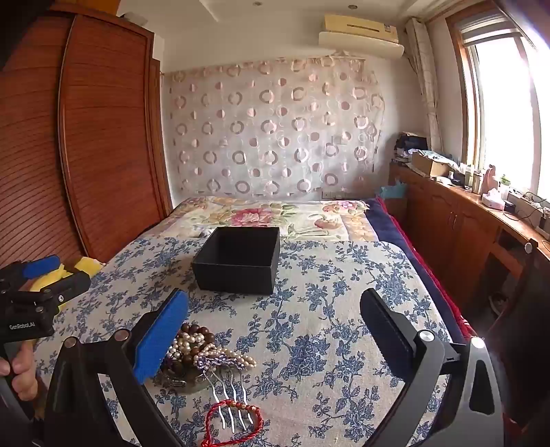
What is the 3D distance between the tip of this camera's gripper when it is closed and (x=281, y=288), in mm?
216

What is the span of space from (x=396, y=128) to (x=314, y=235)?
171.3 cm

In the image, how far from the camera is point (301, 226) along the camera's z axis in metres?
1.19

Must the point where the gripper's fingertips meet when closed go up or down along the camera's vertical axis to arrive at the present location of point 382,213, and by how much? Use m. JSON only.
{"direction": "up", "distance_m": 0.157}

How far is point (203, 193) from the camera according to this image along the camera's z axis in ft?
7.55

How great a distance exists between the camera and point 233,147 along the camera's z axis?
2056 millimetres

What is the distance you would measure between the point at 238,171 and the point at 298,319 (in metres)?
2.08

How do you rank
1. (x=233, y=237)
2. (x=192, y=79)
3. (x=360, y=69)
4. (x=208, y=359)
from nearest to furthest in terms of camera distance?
(x=208, y=359)
(x=233, y=237)
(x=360, y=69)
(x=192, y=79)

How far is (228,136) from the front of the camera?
200.5 centimetres

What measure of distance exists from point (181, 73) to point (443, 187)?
2.70m

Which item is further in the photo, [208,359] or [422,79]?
[422,79]

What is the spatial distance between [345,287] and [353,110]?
2.05 meters

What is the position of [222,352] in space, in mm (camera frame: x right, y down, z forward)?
(-60, 142, 217)

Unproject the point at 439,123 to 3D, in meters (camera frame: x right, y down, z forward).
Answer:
(1.594, -1.042, 1.356)

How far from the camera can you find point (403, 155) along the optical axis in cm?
174.7

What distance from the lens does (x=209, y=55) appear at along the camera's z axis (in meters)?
1.60

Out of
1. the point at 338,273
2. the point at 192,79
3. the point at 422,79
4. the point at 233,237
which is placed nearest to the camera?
the point at 338,273

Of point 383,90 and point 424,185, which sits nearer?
point 424,185

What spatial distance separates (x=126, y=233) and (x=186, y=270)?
93.3cm

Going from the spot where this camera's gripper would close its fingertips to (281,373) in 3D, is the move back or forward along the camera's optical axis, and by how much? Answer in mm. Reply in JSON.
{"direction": "forward", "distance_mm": 74}

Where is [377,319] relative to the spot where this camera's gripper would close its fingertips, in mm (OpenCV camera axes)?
(45, 3, -49)

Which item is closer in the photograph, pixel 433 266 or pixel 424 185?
pixel 433 266

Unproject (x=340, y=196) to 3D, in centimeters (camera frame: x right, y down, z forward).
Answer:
(70.6, -37.9, 215.8)

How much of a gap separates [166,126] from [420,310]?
2.60 m

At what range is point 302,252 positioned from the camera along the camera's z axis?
1.405 feet

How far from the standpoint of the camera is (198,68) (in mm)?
1667

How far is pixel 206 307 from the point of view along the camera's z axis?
302 mm
